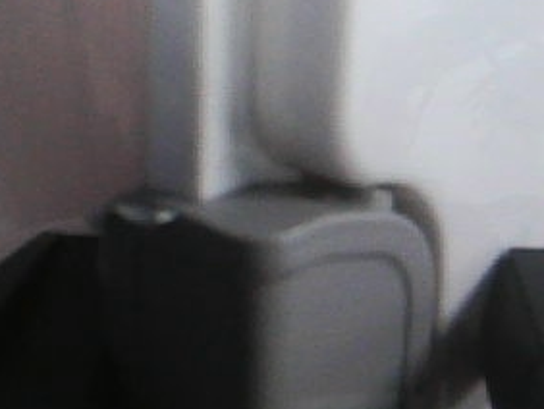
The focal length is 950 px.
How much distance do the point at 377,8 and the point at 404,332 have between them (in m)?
0.035

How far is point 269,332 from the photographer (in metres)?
0.087

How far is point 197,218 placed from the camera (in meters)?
0.087

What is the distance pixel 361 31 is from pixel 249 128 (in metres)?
0.016

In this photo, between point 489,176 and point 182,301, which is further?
point 489,176

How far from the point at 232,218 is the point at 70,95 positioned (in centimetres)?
2.7

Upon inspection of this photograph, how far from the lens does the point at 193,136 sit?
9.6cm

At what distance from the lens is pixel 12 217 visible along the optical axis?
0.119 meters

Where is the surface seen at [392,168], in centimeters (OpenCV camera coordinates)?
(1.3, -0.4, 10.1)

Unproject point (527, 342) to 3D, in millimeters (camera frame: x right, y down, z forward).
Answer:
(25, 14, 96)

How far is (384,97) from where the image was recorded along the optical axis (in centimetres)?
9.7

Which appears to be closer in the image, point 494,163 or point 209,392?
point 209,392

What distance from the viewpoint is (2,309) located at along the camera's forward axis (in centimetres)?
8.9

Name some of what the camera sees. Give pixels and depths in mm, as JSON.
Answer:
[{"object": "grey clasp", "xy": [309, 319], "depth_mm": 91}]

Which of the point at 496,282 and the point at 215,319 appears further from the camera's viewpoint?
the point at 496,282

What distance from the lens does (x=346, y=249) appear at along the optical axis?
0.092 m

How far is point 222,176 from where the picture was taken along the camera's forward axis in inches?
3.86
